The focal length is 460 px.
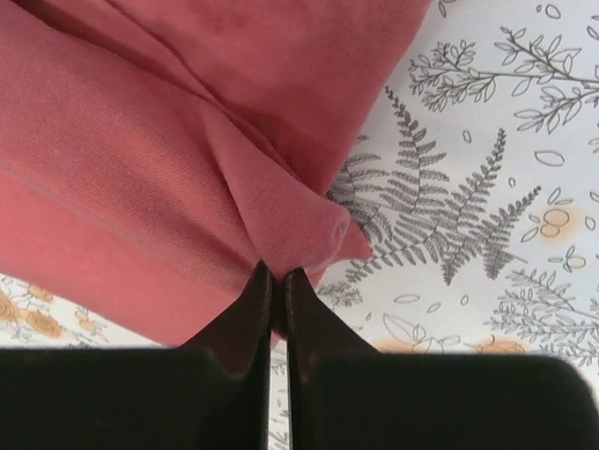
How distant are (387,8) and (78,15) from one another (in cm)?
10.7

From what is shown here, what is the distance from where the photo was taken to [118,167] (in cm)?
13.8

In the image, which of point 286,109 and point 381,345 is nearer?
point 286,109

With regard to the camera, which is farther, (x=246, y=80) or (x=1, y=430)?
(x=246, y=80)

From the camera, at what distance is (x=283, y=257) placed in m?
0.140

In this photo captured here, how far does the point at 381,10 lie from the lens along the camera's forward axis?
135 millimetres

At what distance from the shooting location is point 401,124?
16.9 cm

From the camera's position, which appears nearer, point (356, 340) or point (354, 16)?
point (356, 340)

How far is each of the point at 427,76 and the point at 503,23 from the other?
0.028 metres

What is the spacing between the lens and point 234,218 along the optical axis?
14.3 centimetres

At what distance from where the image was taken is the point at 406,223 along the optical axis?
19.5cm

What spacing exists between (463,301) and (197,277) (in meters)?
0.128

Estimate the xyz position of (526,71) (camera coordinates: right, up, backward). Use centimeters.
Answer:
(7.4, 5.0, -14.7)

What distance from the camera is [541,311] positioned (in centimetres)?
20.7

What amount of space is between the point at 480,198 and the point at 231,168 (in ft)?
0.326

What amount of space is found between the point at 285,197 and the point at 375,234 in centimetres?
7.1

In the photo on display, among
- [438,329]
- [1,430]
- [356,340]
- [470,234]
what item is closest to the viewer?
[1,430]

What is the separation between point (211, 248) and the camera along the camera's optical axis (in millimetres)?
147

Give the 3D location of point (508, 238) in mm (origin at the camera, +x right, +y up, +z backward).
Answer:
(85, -6, -188)

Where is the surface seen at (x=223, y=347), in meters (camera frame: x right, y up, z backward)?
(-0.013, -0.021, -0.079)

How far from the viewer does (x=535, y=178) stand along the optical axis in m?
0.169

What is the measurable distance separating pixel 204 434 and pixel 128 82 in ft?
0.433

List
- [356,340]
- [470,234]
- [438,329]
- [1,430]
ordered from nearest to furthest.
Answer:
[1,430], [356,340], [470,234], [438,329]
